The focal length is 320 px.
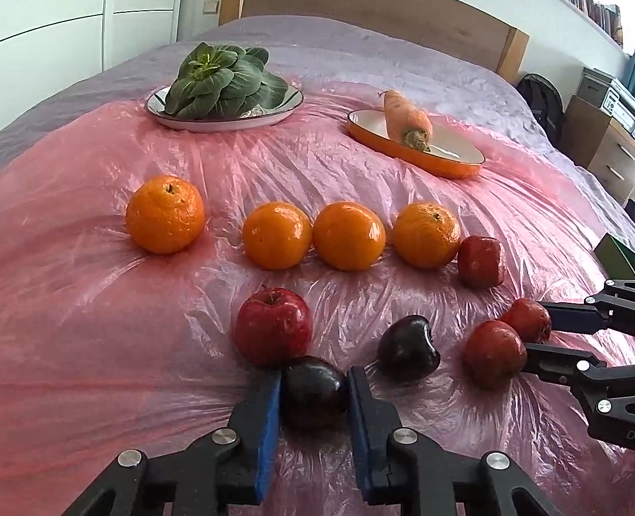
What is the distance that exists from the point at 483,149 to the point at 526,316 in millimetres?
322

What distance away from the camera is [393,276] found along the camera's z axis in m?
0.178

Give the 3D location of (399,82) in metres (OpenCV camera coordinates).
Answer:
(0.199, -0.438, 0.672)

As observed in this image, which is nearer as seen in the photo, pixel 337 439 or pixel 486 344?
pixel 337 439

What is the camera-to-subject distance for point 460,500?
0.180 ft

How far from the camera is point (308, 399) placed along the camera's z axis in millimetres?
101

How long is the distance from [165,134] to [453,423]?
1.009 feet

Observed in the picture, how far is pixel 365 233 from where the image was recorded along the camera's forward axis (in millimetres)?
170

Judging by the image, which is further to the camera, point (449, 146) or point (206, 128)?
point (449, 146)

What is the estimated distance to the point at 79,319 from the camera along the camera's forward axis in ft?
0.359

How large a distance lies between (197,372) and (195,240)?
79mm

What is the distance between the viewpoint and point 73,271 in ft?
0.417

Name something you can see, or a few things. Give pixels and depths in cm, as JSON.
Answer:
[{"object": "red apple", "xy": [272, 324], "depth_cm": 11.6}, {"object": "pink plastic sheet", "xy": [54, 339], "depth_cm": 9.9}]

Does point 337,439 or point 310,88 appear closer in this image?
point 337,439

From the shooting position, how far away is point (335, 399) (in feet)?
0.336

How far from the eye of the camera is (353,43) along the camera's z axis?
98.2 cm

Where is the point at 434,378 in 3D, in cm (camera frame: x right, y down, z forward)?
(5.4, 5.3, 12.8)

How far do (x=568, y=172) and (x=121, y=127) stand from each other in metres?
0.916
